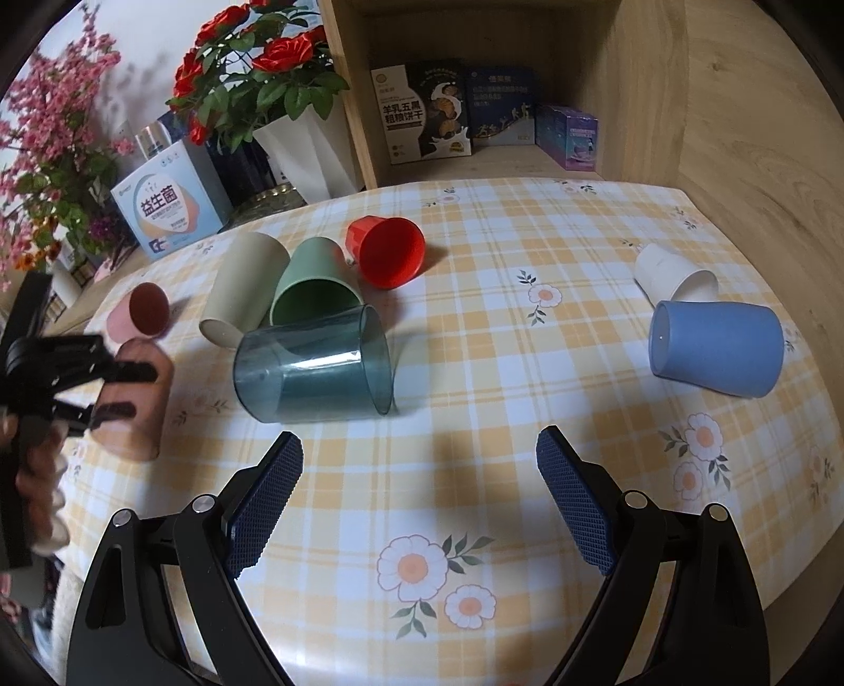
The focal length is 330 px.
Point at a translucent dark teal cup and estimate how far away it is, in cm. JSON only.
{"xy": [326, 368], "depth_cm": 17.4}
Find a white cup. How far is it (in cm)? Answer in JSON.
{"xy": [663, 275], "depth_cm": 20.1}
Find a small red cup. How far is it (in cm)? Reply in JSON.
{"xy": [388, 248], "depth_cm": 29.0}
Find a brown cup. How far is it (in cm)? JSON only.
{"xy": [151, 396], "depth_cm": 19.5}
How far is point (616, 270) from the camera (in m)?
0.27
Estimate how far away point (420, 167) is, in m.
0.58
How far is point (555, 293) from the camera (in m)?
0.27
